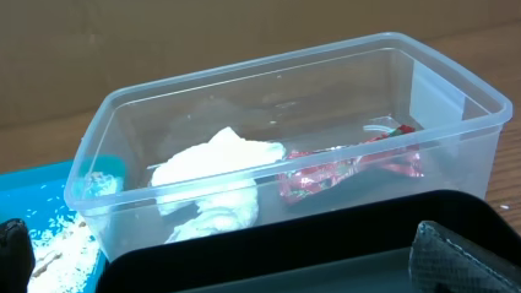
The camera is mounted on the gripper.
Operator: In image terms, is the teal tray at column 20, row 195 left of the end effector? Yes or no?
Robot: yes
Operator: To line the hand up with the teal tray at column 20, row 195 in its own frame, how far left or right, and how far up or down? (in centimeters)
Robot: left by 23.1 centimeters, then down by 22.2 centimeters
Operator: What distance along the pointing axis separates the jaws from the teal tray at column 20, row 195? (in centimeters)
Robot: 29.3 centimeters
